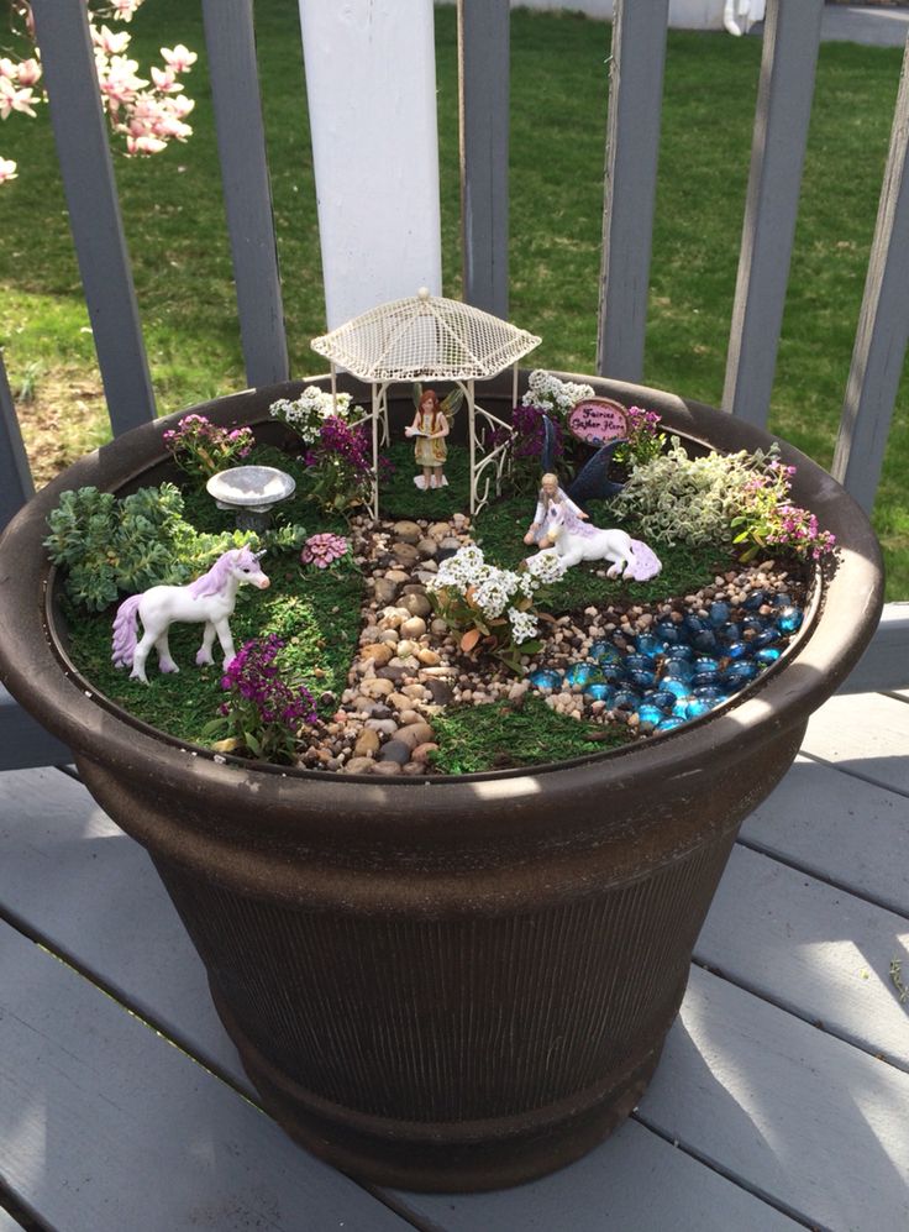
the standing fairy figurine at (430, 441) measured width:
1.0 in
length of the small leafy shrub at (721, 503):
5.4 in
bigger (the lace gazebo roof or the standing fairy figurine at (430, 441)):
The lace gazebo roof
